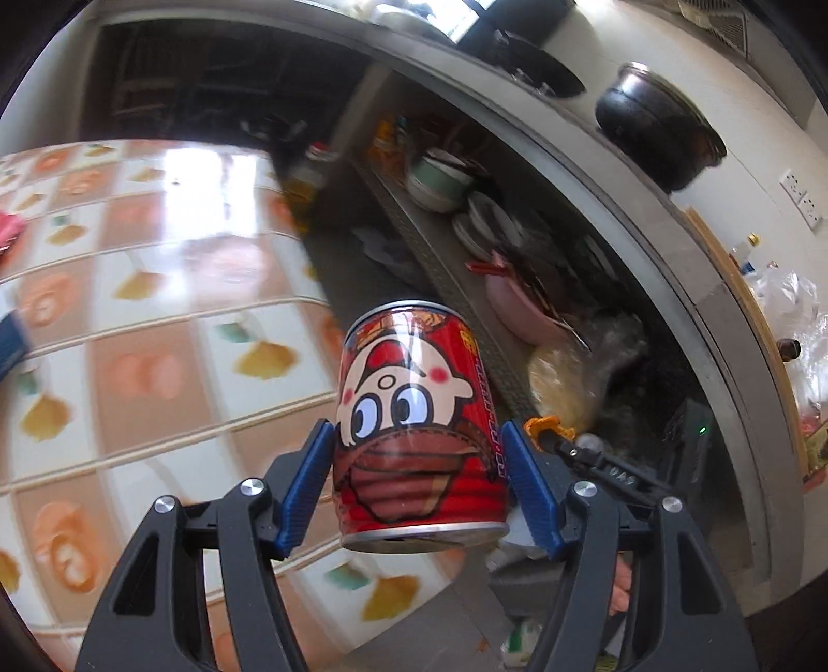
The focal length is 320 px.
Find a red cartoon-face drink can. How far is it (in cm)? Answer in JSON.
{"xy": [417, 429], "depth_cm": 9.1}
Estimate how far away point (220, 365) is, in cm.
20.2
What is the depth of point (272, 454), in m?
0.189
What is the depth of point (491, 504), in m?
0.088
